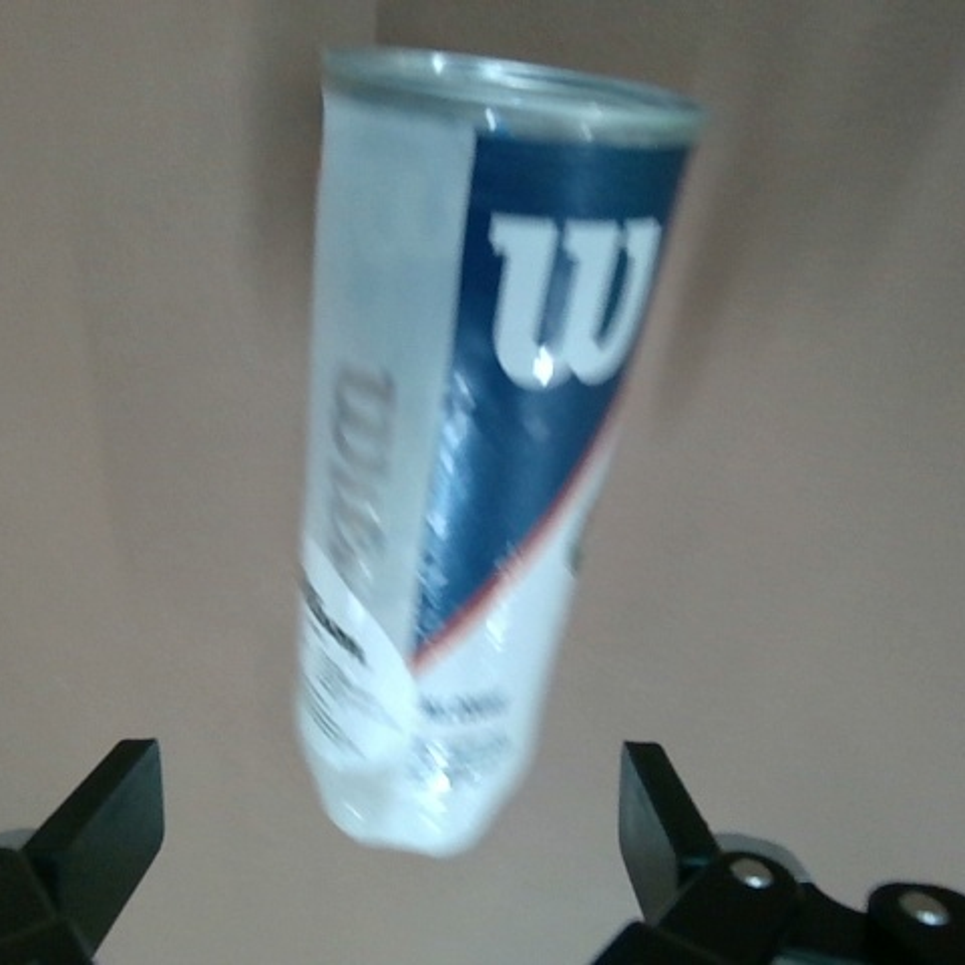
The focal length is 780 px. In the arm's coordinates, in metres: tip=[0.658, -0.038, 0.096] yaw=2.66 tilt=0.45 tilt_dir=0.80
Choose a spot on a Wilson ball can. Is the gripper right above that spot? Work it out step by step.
Wilson ball can: at (475, 463)
Going straight down, the gripper lands at: (413, 688)
Offset right in the picture: about 0.015 m
Offset up in the picture: about 0.063 m
Picture right, in the arm's axes = (cos(yaw), sin(yaw)) = (cos(2.66), sin(2.66)) = (-0.886, 0.463)
Picture up, in the arm's axes = (-sin(yaw), cos(yaw)) = (-0.463, -0.886)
Move = offset right * picture right + offset up * picture up = 0.015 * (-0.886, 0.463) + 0.063 * (-0.463, -0.886) = (-0.042, -0.049) m
New position = tip + move = (0.658, -0.038) + (-0.042, -0.049) = (0.616, -0.087) m
Distance to move = sqrt((-0.042)^2 + (-0.049)^2) = 0.065 m
Lined up (within 0.02 m)? 0.065 >= 0.02, so no
